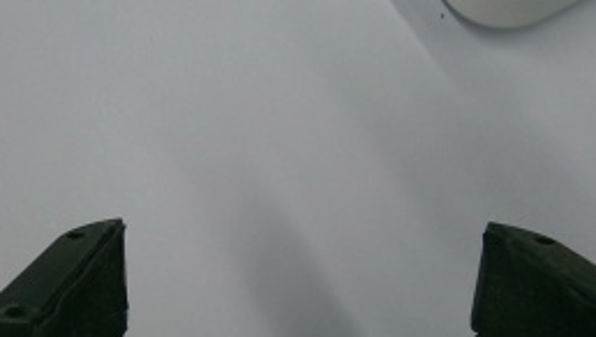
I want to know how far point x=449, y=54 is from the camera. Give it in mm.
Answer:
189 mm.
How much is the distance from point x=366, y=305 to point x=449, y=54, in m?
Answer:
0.094 m.
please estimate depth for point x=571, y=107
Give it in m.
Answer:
0.180 m.
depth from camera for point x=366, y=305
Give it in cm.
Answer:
16.1 cm.
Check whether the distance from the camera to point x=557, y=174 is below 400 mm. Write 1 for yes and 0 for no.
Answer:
1
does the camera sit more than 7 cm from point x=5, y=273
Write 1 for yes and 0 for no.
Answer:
1
